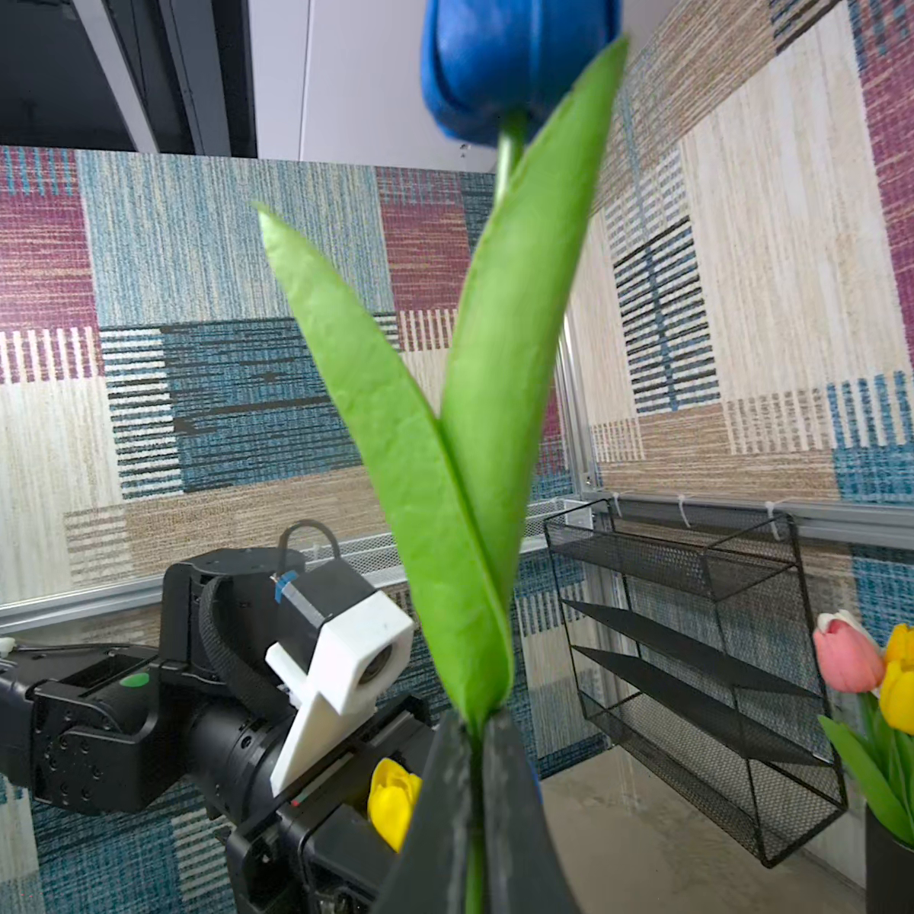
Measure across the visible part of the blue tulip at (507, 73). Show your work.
True size: about 2.7 cm
Edge pixels: (421, 73), (580, 73)
Apparent size = 580 - 421 = 159 px
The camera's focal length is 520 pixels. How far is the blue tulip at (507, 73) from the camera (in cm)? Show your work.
Depth = focal length * true size / apparent size = 520 * 2.7 / 159 = 8.8 cm
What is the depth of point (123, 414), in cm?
67.2
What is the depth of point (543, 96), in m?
0.084
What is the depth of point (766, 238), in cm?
53.9
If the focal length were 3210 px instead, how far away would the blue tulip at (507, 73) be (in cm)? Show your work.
Depth = focal length * true size / apparent size = 3210 * 2.7 / 159 = 54.5 cm
